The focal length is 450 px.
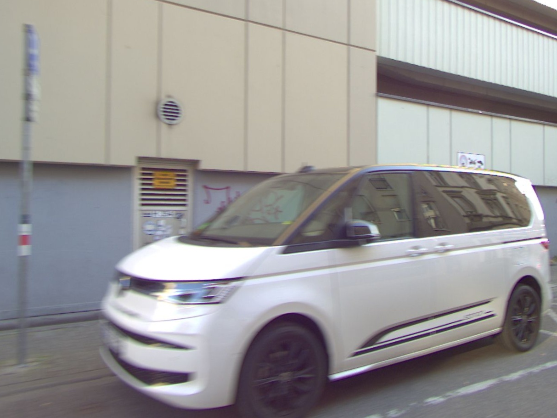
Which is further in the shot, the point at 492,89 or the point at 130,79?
the point at 492,89

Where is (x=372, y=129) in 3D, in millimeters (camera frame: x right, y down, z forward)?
(1849, -1509, 9001)

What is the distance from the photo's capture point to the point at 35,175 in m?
5.91

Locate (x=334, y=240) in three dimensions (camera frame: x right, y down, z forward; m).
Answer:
(0.43, 0.23, 3.45)

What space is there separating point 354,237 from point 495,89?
11.3 meters

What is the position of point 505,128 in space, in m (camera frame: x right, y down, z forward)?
(5.67, -1.93, 11.44)

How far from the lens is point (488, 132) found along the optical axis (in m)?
11.0

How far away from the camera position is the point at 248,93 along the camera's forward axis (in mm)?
7457

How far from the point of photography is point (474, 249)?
4.47m

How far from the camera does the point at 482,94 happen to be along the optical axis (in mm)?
12749

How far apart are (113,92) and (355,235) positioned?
437 centimetres

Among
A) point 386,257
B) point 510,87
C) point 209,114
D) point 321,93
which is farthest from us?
point 510,87

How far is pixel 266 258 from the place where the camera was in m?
3.14

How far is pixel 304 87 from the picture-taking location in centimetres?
804

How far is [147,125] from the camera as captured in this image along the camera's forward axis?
654 centimetres

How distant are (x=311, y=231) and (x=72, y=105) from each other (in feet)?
14.1

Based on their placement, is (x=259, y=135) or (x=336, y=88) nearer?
(x=259, y=135)

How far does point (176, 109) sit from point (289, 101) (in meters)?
2.13

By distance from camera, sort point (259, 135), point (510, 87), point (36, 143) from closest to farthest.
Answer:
point (36, 143), point (259, 135), point (510, 87)

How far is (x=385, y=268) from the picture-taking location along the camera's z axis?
3.74m

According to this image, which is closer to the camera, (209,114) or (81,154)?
(81,154)

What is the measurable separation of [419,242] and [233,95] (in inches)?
172

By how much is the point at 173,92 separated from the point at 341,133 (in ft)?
10.8
